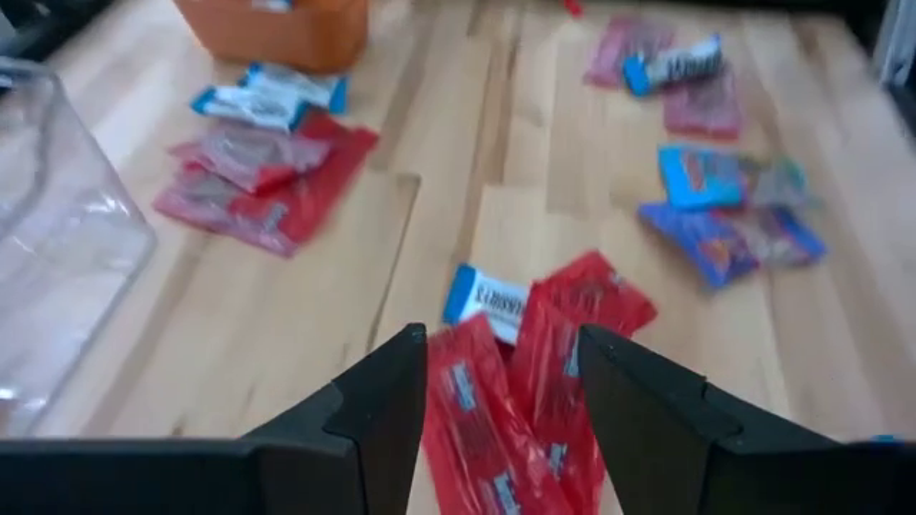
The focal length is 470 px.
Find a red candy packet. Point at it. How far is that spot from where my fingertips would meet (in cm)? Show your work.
Where the fingertips would meet: pixel (505, 342), depth ≈ 11.0 cm
Red candy packet: pixel (488, 462), depth ≈ 21.3 cm
Forward = object depth - fingertip depth = 21.3 - 11.0 = 10.3 cm
Right of the fingertips ≈ 0.2 cm
Down from the fingertips ≈ 7.4 cm
Straight-line distance = √(forward² + right² + down²) = √(10.3² + 0.2² + 7.4²) = 12.7 cm
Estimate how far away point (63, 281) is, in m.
0.280
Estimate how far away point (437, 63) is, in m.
0.408
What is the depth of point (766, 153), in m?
0.343
